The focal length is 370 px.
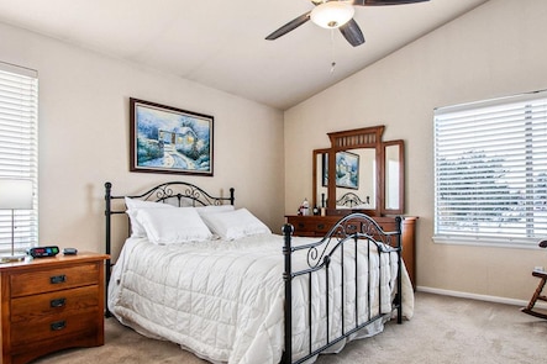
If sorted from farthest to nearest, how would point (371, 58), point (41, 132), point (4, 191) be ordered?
point (371, 58)
point (41, 132)
point (4, 191)

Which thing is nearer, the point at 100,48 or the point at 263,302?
the point at 263,302

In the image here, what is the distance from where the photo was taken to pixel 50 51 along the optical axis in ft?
11.1

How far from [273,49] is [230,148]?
4.50 ft

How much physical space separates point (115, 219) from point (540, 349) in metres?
3.73

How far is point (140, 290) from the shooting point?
293cm

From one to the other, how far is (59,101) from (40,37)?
0.53m

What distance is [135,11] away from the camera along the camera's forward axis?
10.5 ft

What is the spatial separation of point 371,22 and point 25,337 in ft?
13.1

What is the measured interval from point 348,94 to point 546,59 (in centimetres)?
218

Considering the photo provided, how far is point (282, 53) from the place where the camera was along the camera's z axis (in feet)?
13.8

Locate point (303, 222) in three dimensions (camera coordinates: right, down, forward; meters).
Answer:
(0.39, 0.53, 4.80)

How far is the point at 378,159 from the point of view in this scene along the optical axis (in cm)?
459

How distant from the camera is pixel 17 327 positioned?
237 cm

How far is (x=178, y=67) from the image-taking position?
13.6 feet

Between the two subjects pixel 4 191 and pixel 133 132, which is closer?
pixel 4 191

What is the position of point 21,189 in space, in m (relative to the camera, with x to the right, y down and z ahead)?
(-1.70, 0.06, 2.66)

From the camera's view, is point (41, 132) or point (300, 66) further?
point (300, 66)

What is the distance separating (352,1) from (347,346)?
2.30 metres

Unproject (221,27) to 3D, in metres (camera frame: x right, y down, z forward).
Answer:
(-0.47, -1.43, 3.62)

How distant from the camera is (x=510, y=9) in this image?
381 cm

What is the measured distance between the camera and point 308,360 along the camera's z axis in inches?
85.3

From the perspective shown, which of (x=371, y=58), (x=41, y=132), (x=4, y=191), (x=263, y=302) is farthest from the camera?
(x=371, y=58)
